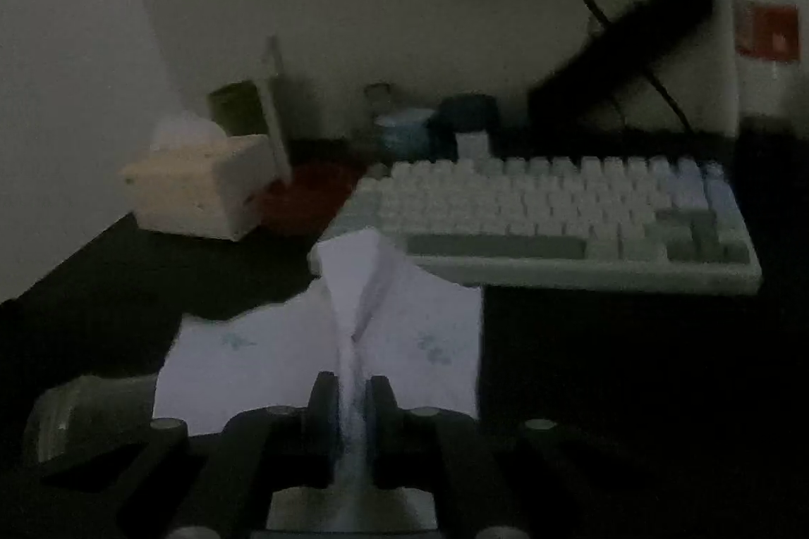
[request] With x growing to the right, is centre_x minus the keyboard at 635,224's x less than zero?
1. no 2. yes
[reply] 2. yes
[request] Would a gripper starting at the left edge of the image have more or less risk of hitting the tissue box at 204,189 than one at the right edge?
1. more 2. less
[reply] 1. more
